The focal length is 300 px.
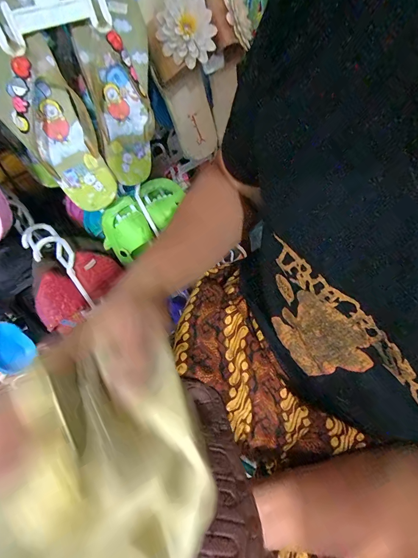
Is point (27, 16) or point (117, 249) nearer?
point (27, 16)

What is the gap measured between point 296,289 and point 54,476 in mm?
210

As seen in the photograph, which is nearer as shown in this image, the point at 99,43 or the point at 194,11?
the point at 99,43

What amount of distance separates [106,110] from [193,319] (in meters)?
0.279

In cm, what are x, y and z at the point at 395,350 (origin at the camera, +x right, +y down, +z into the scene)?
(12.7, 4.9, 19.9)

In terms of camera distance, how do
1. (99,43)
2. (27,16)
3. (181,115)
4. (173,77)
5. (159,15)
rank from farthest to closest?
1. (181,115)
2. (173,77)
3. (159,15)
4. (99,43)
5. (27,16)

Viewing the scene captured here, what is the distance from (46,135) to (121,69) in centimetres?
11.4

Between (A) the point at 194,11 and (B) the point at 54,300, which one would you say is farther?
(B) the point at 54,300

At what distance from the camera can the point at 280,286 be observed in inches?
11.08

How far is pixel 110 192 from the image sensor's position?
0.382 meters

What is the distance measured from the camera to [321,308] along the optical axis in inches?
9.65

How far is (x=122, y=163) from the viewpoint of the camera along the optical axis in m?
0.397

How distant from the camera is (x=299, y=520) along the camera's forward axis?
27.9 cm

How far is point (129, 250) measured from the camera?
1.611ft

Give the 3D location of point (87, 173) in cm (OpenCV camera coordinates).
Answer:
(-14.7, -12.6, 36.5)

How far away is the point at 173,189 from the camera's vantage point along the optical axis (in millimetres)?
487

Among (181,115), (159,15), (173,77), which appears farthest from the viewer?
(181,115)

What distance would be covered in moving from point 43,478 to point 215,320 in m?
0.281

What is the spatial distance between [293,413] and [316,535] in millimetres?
109

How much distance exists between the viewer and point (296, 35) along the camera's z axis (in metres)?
0.261

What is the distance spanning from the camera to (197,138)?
1.612 feet

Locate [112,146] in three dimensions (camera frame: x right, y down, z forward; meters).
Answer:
(-0.121, -0.166, 0.381)

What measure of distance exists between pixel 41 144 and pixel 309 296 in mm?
335
